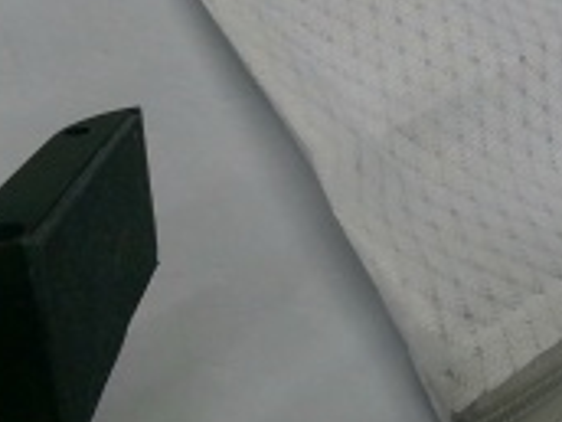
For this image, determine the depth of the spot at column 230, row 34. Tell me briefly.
From the lens, the spot at column 230, row 34 is about 17.2 centimetres away.
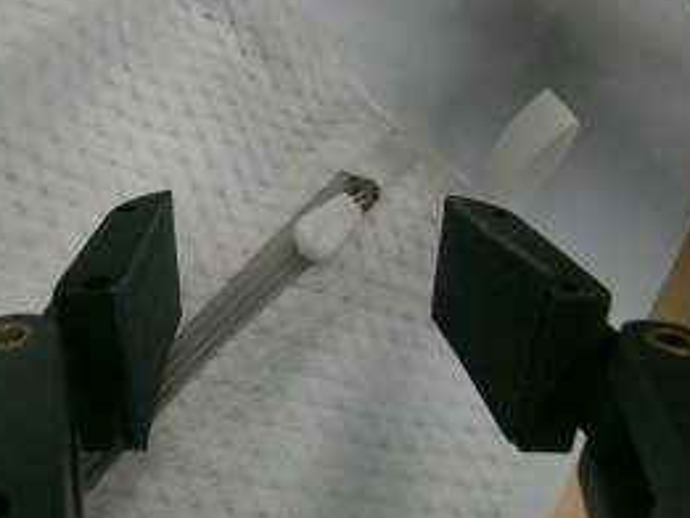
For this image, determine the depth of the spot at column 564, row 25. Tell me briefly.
From the lens, the spot at column 564, row 25 is about 23.4 centimetres away.
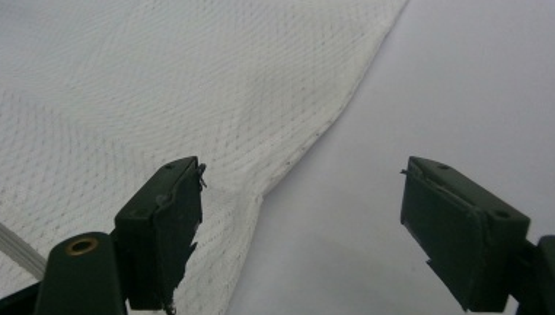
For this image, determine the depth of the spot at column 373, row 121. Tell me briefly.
From the lens, the spot at column 373, row 121 is about 19.1 centimetres away.
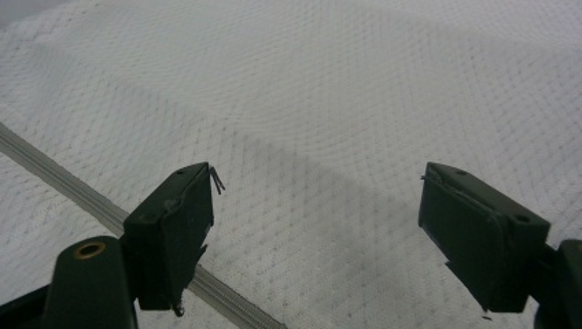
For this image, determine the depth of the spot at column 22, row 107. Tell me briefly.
From the lens, the spot at column 22, row 107 is about 19.1 centimetres away.
